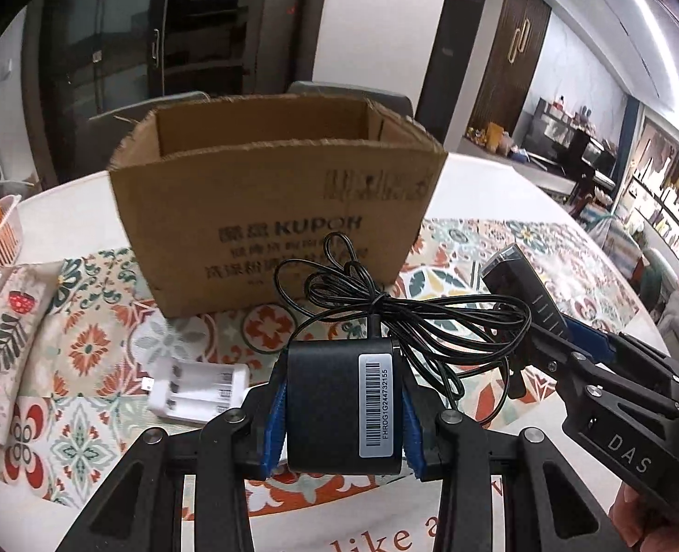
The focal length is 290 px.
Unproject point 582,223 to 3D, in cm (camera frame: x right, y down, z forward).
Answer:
(70.5, -16.5, 59.7)

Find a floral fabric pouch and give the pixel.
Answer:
(3, 343)

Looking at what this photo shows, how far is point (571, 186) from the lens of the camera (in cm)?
261.1

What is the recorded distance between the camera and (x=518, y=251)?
0.137 meters

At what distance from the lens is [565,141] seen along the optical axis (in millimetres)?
2390

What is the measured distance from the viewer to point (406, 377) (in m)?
0.097

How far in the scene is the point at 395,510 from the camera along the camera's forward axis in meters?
0.141

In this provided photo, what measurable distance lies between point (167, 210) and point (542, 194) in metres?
0.848

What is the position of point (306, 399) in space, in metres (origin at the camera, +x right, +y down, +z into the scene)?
(-0.012, 0.043, 0.093)

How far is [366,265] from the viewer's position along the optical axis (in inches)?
9.81

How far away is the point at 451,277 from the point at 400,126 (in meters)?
0.177

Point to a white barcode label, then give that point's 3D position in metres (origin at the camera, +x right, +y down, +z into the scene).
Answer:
(375, 406), at (0.012, 0.044, 0.090)

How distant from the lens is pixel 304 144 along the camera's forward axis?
0.148 m

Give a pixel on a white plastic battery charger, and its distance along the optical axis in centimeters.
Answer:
(198,389), 17.8 centimeters

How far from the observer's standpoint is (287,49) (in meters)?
1.079

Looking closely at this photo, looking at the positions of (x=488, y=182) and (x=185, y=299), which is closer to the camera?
(x=185, y=299)

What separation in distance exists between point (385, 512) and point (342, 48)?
1.486m

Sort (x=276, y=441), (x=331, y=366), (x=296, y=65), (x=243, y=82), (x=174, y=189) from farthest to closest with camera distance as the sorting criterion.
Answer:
(x=243, y=82)
(x=296, y=65)
(x=174, y=189)
(x=331, y=366)
(x=276, y=441)

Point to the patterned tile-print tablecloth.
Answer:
[91,348]

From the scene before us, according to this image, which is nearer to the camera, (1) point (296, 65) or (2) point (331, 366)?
(2) point (331, 366)

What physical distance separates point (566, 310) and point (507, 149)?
2.576 m
